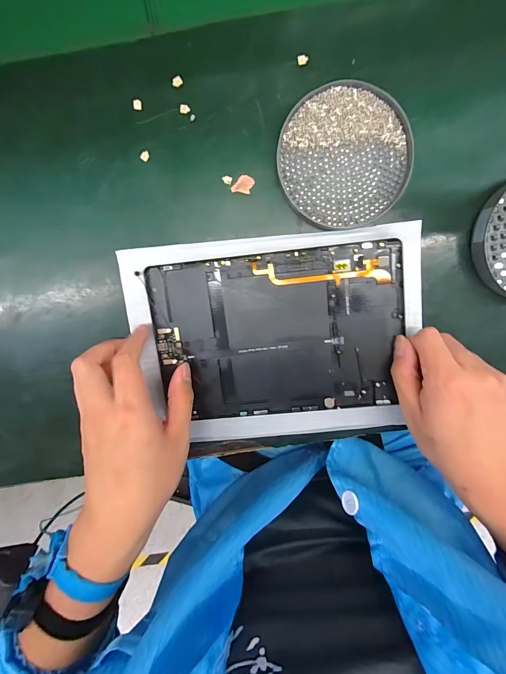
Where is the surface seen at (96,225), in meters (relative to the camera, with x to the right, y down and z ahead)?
(-0.144, -0.103, 0.308)

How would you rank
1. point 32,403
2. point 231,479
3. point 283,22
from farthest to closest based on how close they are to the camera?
point 231,479 > point 32,403 > point 283,22

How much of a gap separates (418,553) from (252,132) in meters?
0.367

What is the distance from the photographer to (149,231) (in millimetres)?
311

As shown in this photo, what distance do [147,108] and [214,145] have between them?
0.214ft

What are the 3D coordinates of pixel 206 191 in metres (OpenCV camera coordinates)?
(-0.042, -0.135, 0.300)

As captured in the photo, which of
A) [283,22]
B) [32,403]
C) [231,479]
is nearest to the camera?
[283,22]

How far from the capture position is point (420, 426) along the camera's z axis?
27.1 cm

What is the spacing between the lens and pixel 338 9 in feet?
0.853

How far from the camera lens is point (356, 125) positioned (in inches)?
10.67

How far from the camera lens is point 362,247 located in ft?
0.940

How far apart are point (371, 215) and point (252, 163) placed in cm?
11.7

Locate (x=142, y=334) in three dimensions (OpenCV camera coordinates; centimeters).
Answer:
(-9.7, -0.2, 29.7)

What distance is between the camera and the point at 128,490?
25.8 centimetres

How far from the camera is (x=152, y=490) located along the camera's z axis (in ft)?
0.875

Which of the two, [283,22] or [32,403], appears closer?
[283,22]

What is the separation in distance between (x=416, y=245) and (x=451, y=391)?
0.133 m

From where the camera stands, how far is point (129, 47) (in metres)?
0.271

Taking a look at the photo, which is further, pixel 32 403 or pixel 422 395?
pixel 32 403

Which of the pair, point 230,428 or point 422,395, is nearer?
point 422,395

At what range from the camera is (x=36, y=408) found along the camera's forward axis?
0.354 meters

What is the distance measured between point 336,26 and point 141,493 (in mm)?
413

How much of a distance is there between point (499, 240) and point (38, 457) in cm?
50.6
